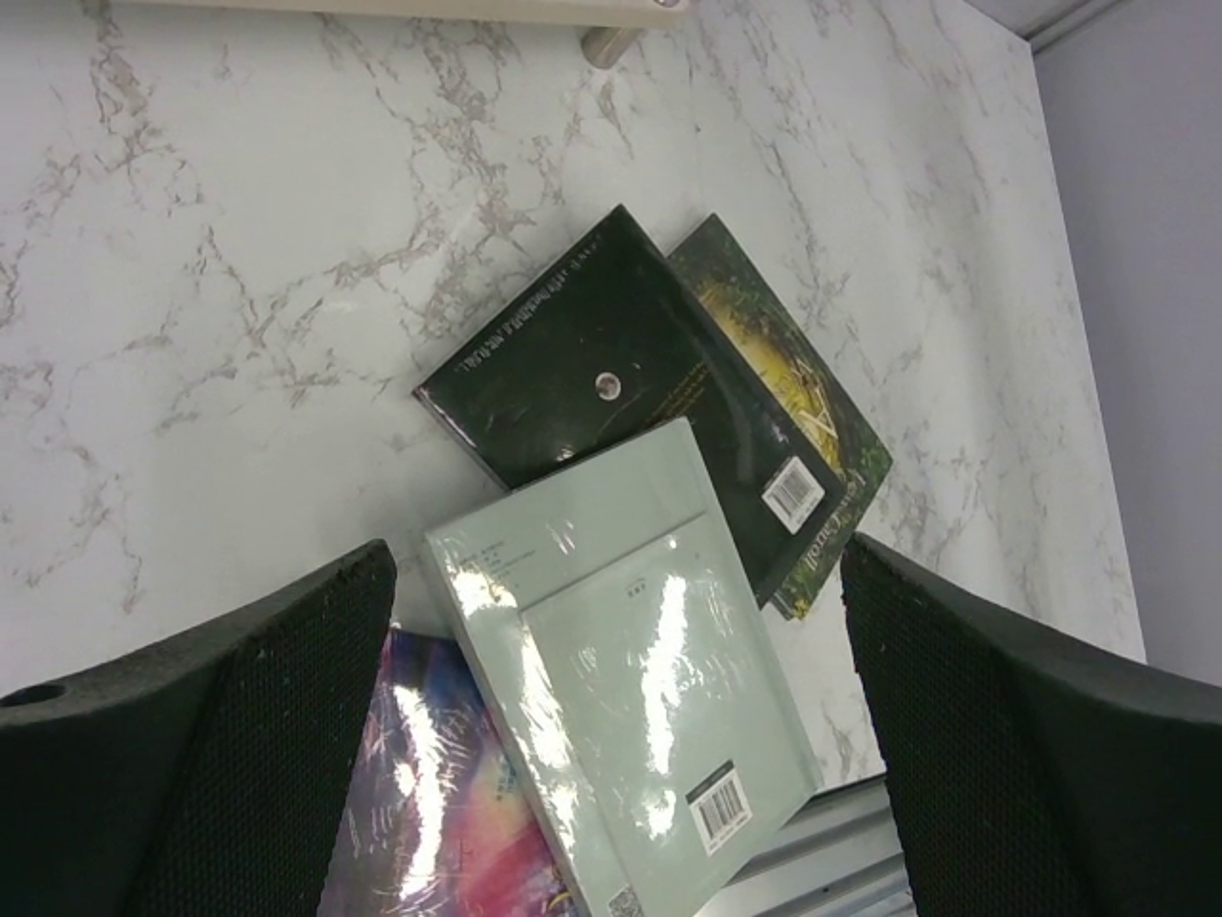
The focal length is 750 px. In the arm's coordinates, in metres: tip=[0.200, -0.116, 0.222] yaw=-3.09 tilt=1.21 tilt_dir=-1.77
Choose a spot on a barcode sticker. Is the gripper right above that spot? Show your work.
Barcode sticker: at (718, 807)
Where the gripper would land: (347, 610)
Offset right in the image ≈ 0.173 m
Offset up in the image ≈ -0.091 m
Image right, in the arm's axes = (cos(yaw), sin(yaw)) = (cos(-3.09), sin(-3.09)) = (-0.999, -0.052)
Image up, in the arm's axes = (-sin(yaw), cos(yaw)) = (0.052, -0.999)
Move = offset right · image right + offset up · image up = 0.173 · (-0.999, -0.052) + (-0.091) · (0.052, -0.999) = (-0.178, 0.082) m
New position = tip + move = (0.200, -0.116) + (-0.178, 0.082) = (0.022, -0.034) m
Length of the move = √((-0.178)² + 0.082²) = 0.196 m
Lined up (within 0.02 m)? 0.196 ≥ 0.02, so no
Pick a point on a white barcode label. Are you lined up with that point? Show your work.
White barcode label: at (791, 495)
Where the gripper would land: (347, 610)
Offset right in the image ≈ 0.234 m
Offset up in the image ≈ 0.070 m
Image right, in the arm's axes = (cos(yaw), sin(yaw)) = (cos(-3.09), sin(-3.09)) = (-0.999, -0.052)
Image up, in the arm's axes = (-sin(yaw), cos(yaw)) = (0.052, -0.999)
Move = offset right · image right + offset up · image up = 0.234 · (-0.999, -0.052) + 0.070 · (0.052, -0.999) = (-0.230, -0.082) m
New position = tip + move = (0.200, -0.116) + (-0.230, -0.082) = (-0.030, -0.198) m
Length of the move = √((-0.230)² + (-0.082)²) = 0.244 m
Lined up (within 0.02 m)? 0.244 ≥ 0.02, so no
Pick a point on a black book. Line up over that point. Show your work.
Black book: at (608, 352)
Where the gripper would land: (347, 610)
Offset right in the image ≈ 0.111 m
Offset up in the image ≈ 0.132 m
Image right, in the arm's axes = (cos(yaw), sin(yaw)) = (cos(-3.09), sin(-3.09)) = (-0.999, -0.052)
Image up, in the arm's axes = (-sin(yaw), cos(yaw)) = (0.052, -0.999)
Move = offset right · image right + offset up · image up = 0.111 · (-0.999, -0.052) + 0.132 · (0.052, -0.999) = (-0.104, -0.138) m
New position = tip + move = (0.200, -0.116) + (-0.104, -0.138) = (0.096, -0.254) m
Length of the move = √((-0.104)² + (-0.138)²) = 0.173 m
Already lined up (within 0.02 m)? 0.173 ≥ 0.02, so no
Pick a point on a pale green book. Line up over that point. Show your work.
Pale green book: at (596, 591)
Where the gripper would land: (347, 610)
Offset right in the image ≈ 0.099 m
Offset up in the image ≈ 0.009 m
Image right, in the arm's axes = (cos(yaw), sin(yaw)) = (cos(-3.09), sin(-3.09)) = (-0.999, -0.052)
Image up, in the arm's axes = (-sin(yaw), cos(yaw)) = (0.052, -0.999)
Move = offset right · image right + offset up · image up = 0.099 · (-0.999, -0.052) + 0.009 · (0.052, -0.999) = (-0.098, -0.014) m
New position = tip + move = (0.200, -0.116) + (-0.098, -0.014) = (0.102, -0.130) m
Length of the move = √((-0.098)² + (-0.014)²) = 0.099 m
Already lined up (within 0.02 m)? 0.099 ≥ 0.02, so no
